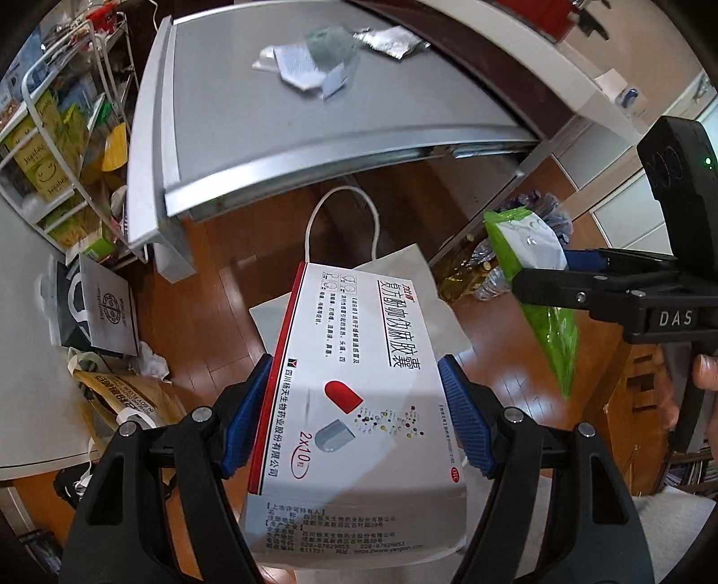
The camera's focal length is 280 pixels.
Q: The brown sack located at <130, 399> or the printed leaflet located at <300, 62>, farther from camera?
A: The brown sack, by depth.
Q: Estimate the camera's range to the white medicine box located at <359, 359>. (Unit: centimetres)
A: Looks like 10.7 centimetres.
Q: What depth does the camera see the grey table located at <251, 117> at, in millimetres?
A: Looks like 164 millimetres.
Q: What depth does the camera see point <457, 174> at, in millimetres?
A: The depth is 369 millimetres.
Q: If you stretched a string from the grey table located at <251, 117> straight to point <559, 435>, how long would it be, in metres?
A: Just about 0.249 metres.
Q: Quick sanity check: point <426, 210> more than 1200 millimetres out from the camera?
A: No.
